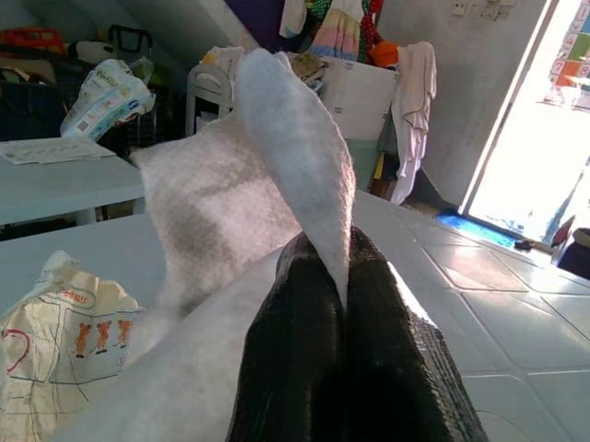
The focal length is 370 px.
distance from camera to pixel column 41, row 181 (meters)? 0.998 m
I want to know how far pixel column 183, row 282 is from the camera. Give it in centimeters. 12.0 cm
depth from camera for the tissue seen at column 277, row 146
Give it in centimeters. 8.0 cm
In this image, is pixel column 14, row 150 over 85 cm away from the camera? yes
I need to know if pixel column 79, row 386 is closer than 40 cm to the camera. yes
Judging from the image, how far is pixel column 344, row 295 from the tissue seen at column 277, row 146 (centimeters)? 3.4 cm
